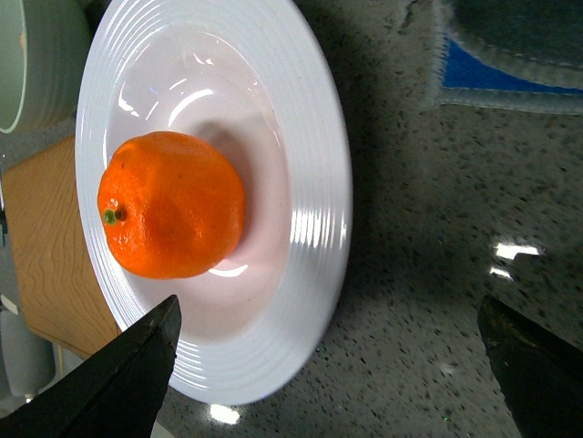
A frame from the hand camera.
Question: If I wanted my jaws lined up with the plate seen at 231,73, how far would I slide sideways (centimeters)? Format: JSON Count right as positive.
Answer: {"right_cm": -3.7}

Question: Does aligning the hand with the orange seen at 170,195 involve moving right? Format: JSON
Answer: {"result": false}

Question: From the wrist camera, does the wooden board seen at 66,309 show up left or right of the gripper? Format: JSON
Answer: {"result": "left"}

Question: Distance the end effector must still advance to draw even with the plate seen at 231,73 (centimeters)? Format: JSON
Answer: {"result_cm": 10.9}

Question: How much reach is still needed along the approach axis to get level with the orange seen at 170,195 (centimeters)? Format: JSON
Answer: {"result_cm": 6.1}

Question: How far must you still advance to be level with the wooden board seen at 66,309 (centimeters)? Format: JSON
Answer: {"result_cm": 20.0}

